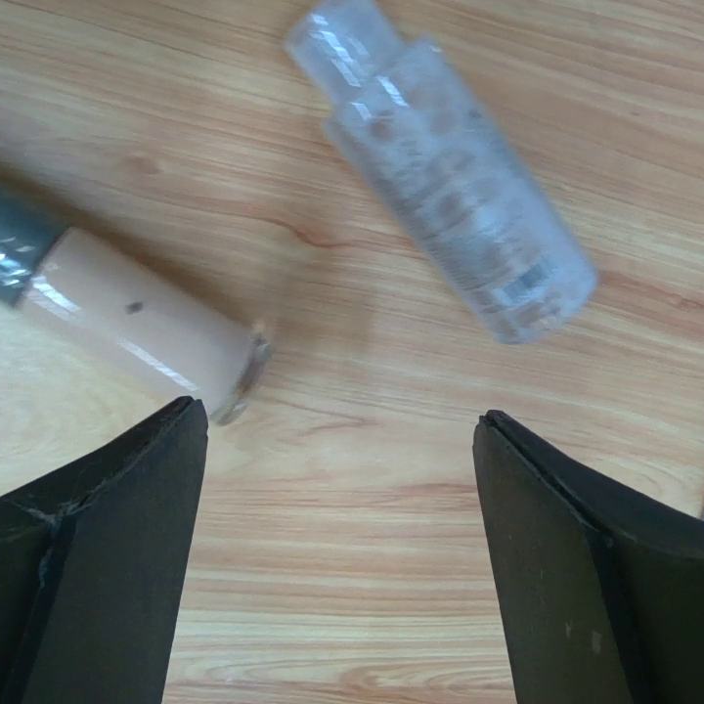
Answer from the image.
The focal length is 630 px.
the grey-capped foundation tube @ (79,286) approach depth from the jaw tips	5 cm
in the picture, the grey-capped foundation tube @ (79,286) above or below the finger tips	above
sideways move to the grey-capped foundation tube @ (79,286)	left 7 cm
